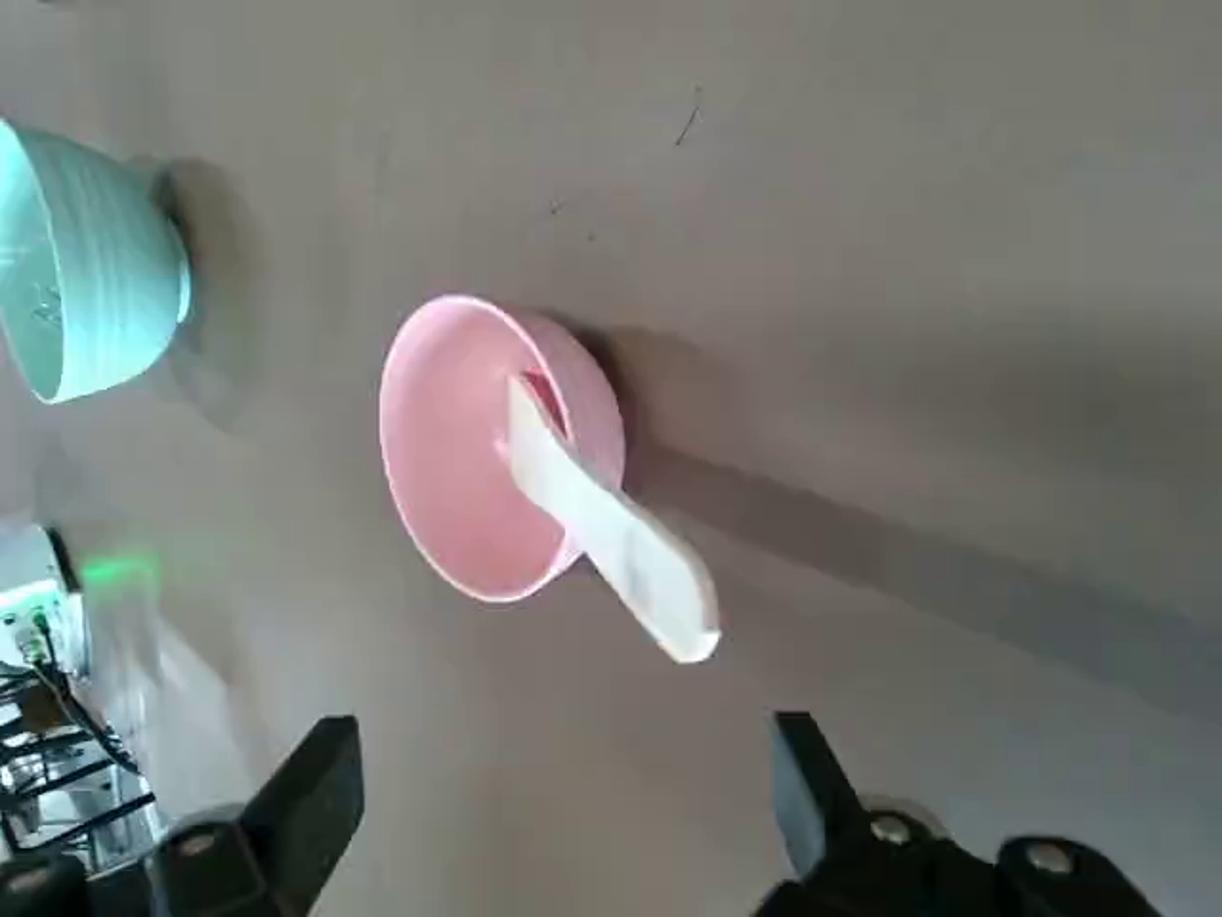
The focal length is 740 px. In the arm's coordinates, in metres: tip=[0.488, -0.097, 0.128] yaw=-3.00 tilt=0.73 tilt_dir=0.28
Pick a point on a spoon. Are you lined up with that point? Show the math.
Spoon: pixel (655, 572)
Spot straight below the gripper: (846, 557)
Error right in the picture ≈ -0.003 m
Error up in the picture ≈ 0.024 m (measured in the arm's xy plane; from this camera angle, the point appears below the landing spot)
Picture right, in the arm's axes = (cos(yaw), sin(yaw)) = (cos(-3.00), sin(-3.00)) = (-0.990, -0.141)
Picture up, in the arm's axes = (-sin(yaw), cos(yaw)) = (0.141, -0.990)
Move = error right × picture right + error up × picture up = -0.003 × (-0.990, -0.141) + 0.024 × (0.141, -0.990) = (0.006, -0.023) m
Goal = tip + move = (0.488, -0.097) + (0.006, -0.023) = (0.494, -0.120) m
Distance to move = √(0.006² + (-0.023)²) = 0.024 m
Lined up (within 0.02 m)? 0.024 ≥ 0.02, so no
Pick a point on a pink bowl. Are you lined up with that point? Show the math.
Pink bowl: pixel (455, 354)
Spot straight below the gripper: (846, 557)
Error right in the picture ≈ -0.164 m
Error up in the picture ≈ 0.065 m
Picture right, in the arm's axes = (cos(yaw), sin(yaw)) = (cos(-3.00), sin(-3.00)) = (-0.990, -0.141)
Picture up, in the arm's axes = (-sin(yaw), cos(yaw)) = (0.141, -0.990)
Move = error right × picture right + error up × picture up = -0.164 × (-0.990, -0.141) + 0.065 × (0.141, -0.990) = (0.172, -0.041) m
Goal = tip + move = (0.488, -0.097) + (0.172, -0.041) = (0.660, -0.138) m
Distance to move = √(0.172² + (-0.041)²) = 0.177 m
Lined up (within 0.02 m)? 0.177 ≥ 0.02, so no
